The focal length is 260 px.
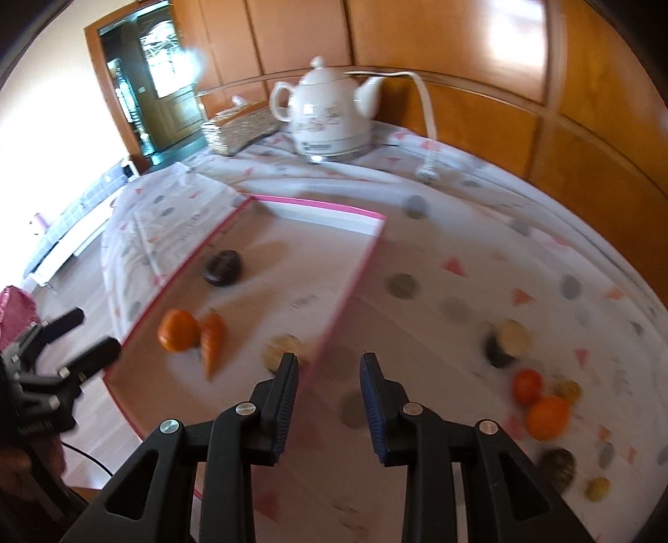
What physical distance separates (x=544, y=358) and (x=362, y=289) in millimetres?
198

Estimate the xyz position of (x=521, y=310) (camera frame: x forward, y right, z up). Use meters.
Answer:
(0.209, 0.197, -0.019)

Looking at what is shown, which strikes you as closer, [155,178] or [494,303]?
[494,303]

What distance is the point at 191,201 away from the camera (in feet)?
1.378

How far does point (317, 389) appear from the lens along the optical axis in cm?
19.1

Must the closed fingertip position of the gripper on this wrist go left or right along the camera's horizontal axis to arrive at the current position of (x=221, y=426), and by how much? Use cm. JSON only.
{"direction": "left", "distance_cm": 3.4}

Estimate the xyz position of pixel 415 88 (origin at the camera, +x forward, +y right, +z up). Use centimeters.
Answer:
(33.1, 15.4, 36.2)

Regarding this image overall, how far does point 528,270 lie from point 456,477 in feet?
0.767

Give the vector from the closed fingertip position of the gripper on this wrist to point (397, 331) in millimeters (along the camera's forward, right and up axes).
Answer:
(84, 57, 2)

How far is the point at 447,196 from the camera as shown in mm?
273

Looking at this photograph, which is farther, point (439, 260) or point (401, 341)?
point (439, 260)

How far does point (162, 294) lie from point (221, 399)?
138 millimetres

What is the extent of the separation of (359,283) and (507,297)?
0.157 meters

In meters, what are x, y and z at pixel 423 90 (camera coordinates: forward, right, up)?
(0.264, 0.135, 0.286)

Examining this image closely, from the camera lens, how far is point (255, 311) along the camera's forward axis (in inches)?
9.44

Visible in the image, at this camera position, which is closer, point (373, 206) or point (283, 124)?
point (373, 206)

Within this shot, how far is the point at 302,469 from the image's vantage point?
0.154 metres

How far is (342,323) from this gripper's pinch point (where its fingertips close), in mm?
95

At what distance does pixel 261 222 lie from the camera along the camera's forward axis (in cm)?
32.4

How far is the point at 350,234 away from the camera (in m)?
0.285

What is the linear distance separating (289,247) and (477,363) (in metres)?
0.227

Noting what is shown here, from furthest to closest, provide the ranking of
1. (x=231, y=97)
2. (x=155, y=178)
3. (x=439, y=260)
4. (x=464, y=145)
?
(x=231, y=97), (x=155, y=178), (x=464, y=145), (x=439, y=260)

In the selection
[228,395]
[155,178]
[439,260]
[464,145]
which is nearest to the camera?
[228,395]

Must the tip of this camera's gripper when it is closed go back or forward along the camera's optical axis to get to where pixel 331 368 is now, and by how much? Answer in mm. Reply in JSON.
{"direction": "forward", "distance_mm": 71}

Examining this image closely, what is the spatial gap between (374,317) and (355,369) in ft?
0.166

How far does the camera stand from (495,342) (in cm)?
17.5

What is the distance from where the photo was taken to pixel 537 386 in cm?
14.6
